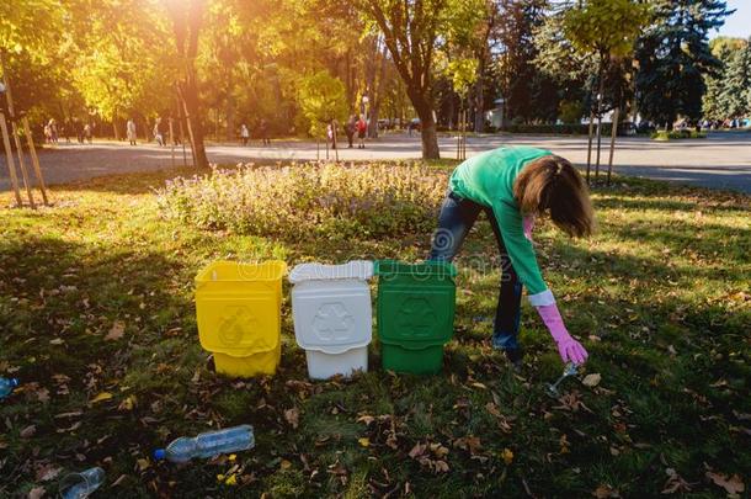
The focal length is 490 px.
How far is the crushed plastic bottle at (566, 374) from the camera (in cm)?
320.2
